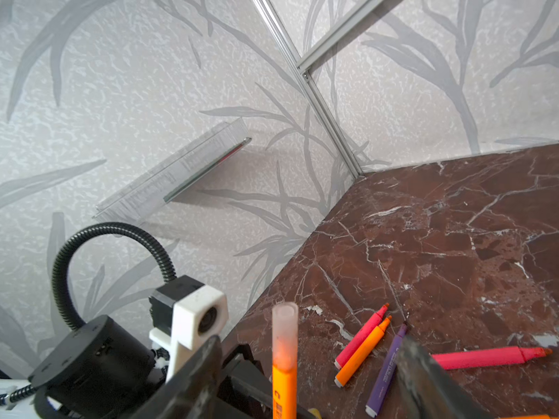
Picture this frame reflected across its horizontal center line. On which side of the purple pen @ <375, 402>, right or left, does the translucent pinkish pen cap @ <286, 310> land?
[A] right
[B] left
B
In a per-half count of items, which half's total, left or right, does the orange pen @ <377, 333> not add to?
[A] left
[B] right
A
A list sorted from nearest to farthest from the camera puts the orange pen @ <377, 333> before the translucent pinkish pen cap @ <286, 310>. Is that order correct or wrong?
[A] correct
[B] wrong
B
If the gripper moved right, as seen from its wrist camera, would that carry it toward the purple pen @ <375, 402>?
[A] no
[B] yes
B
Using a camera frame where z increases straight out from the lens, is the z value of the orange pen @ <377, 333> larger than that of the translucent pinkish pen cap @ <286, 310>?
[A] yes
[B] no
A
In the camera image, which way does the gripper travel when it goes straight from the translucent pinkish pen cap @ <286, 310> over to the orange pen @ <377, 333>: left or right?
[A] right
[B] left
A
